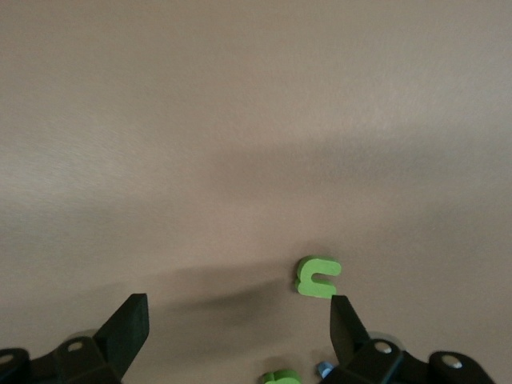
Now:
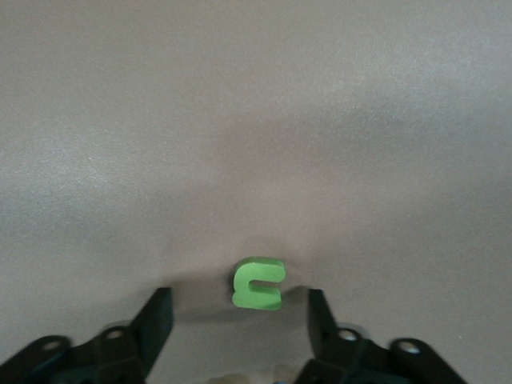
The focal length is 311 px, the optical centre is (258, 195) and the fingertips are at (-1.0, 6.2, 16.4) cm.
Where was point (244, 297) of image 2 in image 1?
[308, 287]
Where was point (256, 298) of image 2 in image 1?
[317, 288]
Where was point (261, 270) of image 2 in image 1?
[322, 265]
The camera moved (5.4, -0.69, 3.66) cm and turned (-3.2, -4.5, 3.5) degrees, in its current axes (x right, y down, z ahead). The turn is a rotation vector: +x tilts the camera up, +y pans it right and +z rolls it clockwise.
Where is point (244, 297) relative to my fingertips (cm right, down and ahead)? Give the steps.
Same point in image 1: (308, 287)
Lens distortion: small
Without the rotation = (308, 287) rotated by (3.2, 4.5, -3.5) degrees = (338, 266)
Shift in x = 338 - 244 = 94 px
Pixels from centre = 338 - 258 = 80 px
Depth = (focal length * move right - pixels from centre * move ahead) / shift = (311 * 5.4 - 80 * 3.66) / 94 = (1679.4 - 292.8) / 94 = 1386.6 / 94 = 14.8 cm
Right of the camera = (x - centre x) * depth / focal length = (244 - 258) * 14.8 / 311 = -0.7 cm
Down from the camera = (y - centre y) * depth / focal length = (297 - 195) * 14.8 / 311 = 4.9 cm
Offset = (right, down, depth) - fingertips = (-0.7, 4.9, 14.8) - (-1.0, 6.2, 16.4) = (0.3, -1.3, -1.6) cm
Between the fingers? maybe
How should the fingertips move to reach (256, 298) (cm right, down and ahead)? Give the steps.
Same point in image 1: (317, 288)
Lens distortion: small
Without the rotation = (317, 288) rotated by (3.2, 4.5, -3.5) degrees = (347, 266)
Shift in x = 347 - 256 = 91 px
Pixels from centre = 347 - 258 = 89 px
Depth = (focal length * move right - pixels from centre * move ahead) / shift = (311 * 5.4 - 89 * 3.66) / 91 = (1679.4 - 325.74) / 91 = 1353.66 / 91 = 14.9 cm
Right of the camera = (x - centre x) * depth / focal length = (256 - 258) * 14.9 / 311 = -0.1 cm
Down from the camera = (y - centre y) * depth / focal length = (298 - 195) * 14.9 / 311 = 4.9 cm
Offset = (right, down, depth) - fingertips = (-0.1, 4.9, 14.9) - (-1.0, 6.2, 16.4) = (0.9, -1.3, -1.5) cm
Between the fingers? maybe
